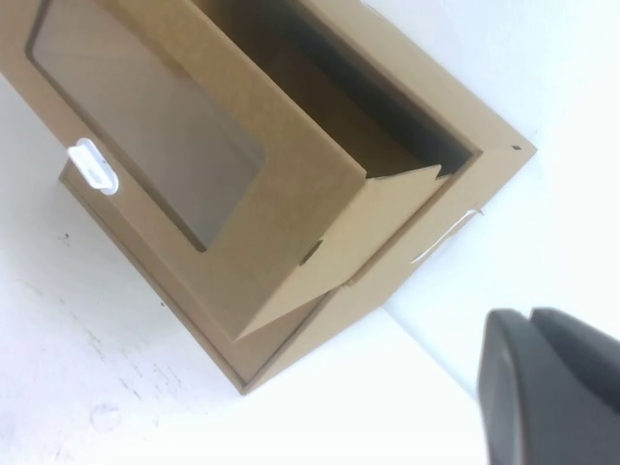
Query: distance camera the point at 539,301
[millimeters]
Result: 680 millimeters
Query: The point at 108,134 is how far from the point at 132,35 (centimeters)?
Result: 6.0 centimeters
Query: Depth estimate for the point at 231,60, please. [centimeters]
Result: 28.8 centimeters
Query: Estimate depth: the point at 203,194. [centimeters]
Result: 32.6 centimeters
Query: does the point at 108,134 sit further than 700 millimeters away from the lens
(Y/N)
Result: N
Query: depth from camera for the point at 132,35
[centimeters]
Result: 33.0 centimeters
